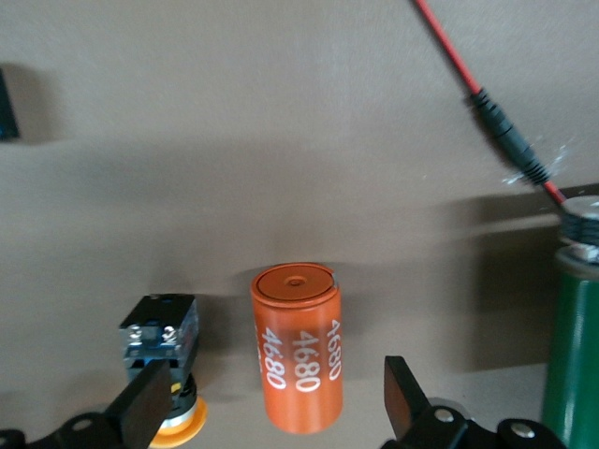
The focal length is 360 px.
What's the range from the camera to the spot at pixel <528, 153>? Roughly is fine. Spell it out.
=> eighteen centimetres
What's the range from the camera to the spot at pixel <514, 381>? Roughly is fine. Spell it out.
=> twenty-four centimetres
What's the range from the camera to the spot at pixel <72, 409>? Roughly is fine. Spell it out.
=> twenty-three centimetres
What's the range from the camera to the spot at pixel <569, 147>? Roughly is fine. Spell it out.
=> nineteen centimetres
